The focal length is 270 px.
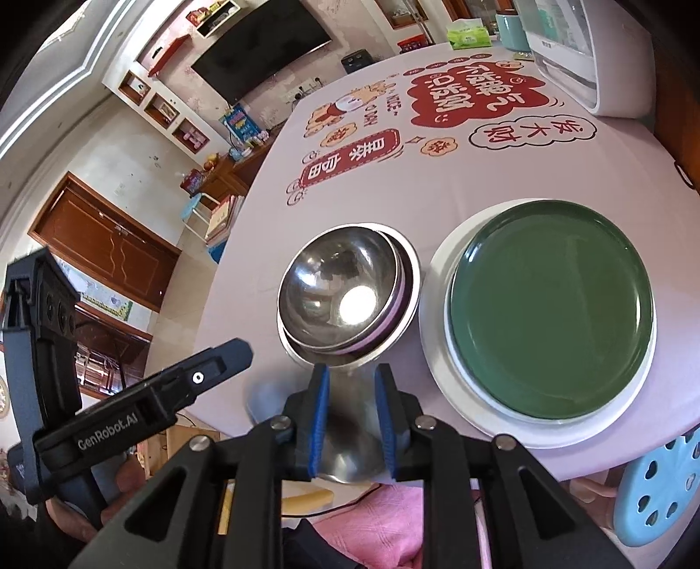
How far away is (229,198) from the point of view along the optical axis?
3.886ft

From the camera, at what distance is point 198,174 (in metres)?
2.120

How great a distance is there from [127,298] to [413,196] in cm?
336.1

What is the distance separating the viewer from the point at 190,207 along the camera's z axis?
206.4 cm

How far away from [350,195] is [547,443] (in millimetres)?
386

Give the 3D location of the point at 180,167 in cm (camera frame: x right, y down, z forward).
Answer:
(-246.4, -192.4, 288.5)

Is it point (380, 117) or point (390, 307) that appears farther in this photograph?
point (380, 117)

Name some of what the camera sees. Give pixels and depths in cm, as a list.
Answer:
- white plate (437,350): 20.6 cm
- steel bowl (345,301): 24.5 cm
- green plate (551,315): 15.8 cm

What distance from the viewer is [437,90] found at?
1.365 ft

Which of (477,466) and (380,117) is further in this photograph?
(380,117)

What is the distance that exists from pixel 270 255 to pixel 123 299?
3114 millimetres

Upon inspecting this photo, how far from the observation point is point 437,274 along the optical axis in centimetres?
23.3

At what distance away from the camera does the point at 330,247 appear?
253mm

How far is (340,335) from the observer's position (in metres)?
0.213

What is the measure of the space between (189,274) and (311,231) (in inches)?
110.33

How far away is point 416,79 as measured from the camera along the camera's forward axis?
1.589ft

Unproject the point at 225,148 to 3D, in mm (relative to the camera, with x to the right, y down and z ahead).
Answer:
(-1290, -1575, 2180)

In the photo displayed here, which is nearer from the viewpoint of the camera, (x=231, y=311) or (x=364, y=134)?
(x=231, y=311)
